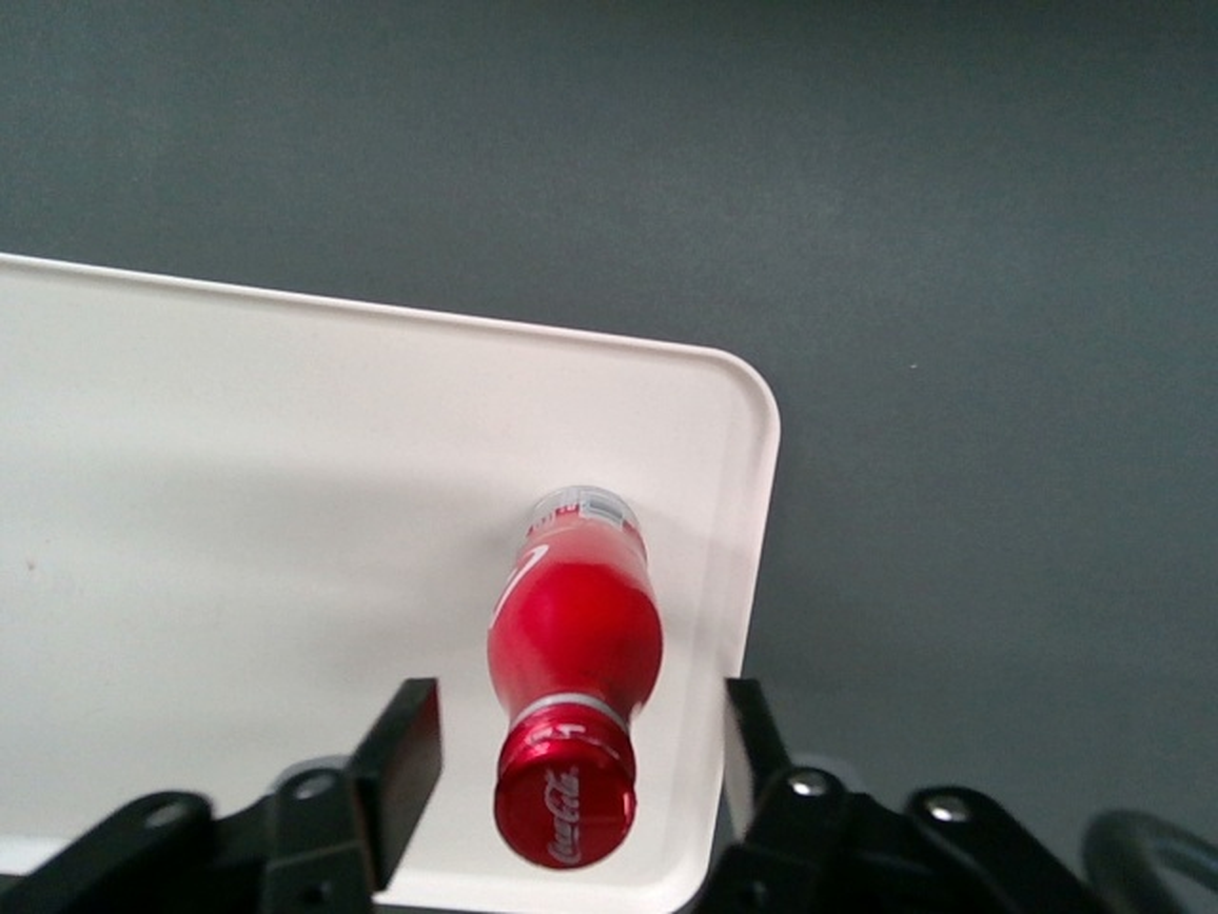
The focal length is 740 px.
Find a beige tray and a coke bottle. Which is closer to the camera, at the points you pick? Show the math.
Beige tray: at (227, 476), depth ≈ 29.7 cm
Coke bottle: at (571, 638), depth ≈ 17.2 cm
Depths: 17.2 < 29.7
Closer to the camera: coke bottle
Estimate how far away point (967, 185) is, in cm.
29.9
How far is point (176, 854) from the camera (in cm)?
9.4
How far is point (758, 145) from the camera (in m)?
0.29
